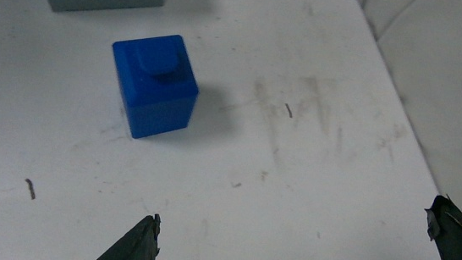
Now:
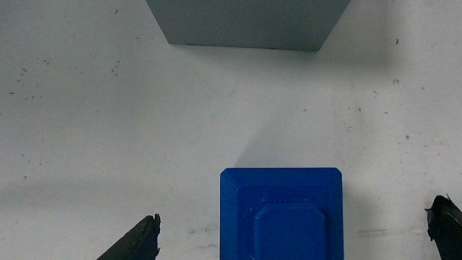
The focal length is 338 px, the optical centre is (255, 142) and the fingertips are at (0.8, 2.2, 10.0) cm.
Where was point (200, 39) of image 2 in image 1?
[77, 4]
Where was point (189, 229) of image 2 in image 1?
[99, 130]
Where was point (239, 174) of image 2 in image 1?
[123, 44]
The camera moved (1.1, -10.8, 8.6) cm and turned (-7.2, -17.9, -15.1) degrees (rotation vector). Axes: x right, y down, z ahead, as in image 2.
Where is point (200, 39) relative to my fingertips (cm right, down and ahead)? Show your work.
In image 1: (77, 4)
Lens distortion: small
With the camera's turn undone = (77, 4) rotated by (7.2, 17.9, 15.1) degrees = (233, -61)
Shift in y = -61 - 39 = -100 px
Pixels from centre = -61 - 142 = -203 px
Depth = (focal length · move down - pixels from centre · move ahead) / shift = (338 · (-10.8) - (-203) · 8.6) / (-100) = (-3650.4 - (-1745.8)) / (-100) = -1904.6 / (-100) = 19.0 cm
Right of the camera = (x - centre x) · depth / focal length = (200 - 255) · 19.0 / 338 = -3.1 cm
Down from the camera = (y - centre y) · depth / focal length = (39 - 142) · 19.0 / 338 = -5.8 cm
From the fingertips = (right, down, depth) - fingertips = (-3.1, -5.8, 19.0) - (0.8, 2.2, 10.0) = (-3.9, -8.0, 9.0) cm
Between the fingers? no
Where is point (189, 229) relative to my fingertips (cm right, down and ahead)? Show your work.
In image 1: (99, 130)
Lens distortion: small
With the camera's turn undone = (99, 130) rotated by (7.2, 17.9, 15.1) degrees = (225, 66)
Shift in y = 66 - 229 = -163 px
Pixels from centre = 66 - 142 = -76 px
Depth = (focal length · move down - pixels from centre · move ahead) / shift = (338 · (-10.8) - (-76) · 8.6) / (-163) = (-3650.4 - (-653.6)) / (-163) = -2996.8 / (-163) = 18.4 cm
Right of the camera = (x - centre x) · depth / focal length = (189 - 255) · 18.4 / 338 = -3.6 cm
Down from the camera = (y - centre y) · depth / focal length = (229 - 142) · 18.4 / 338 = 4.7 cm
From the fingertips = (right, down, depth) - fingertips = (-3.6, 4.7, 18.4) - (0.8, 2.2, 10.0) = (-4.4, 2.5, 8.4) cm
Between the fingers? no
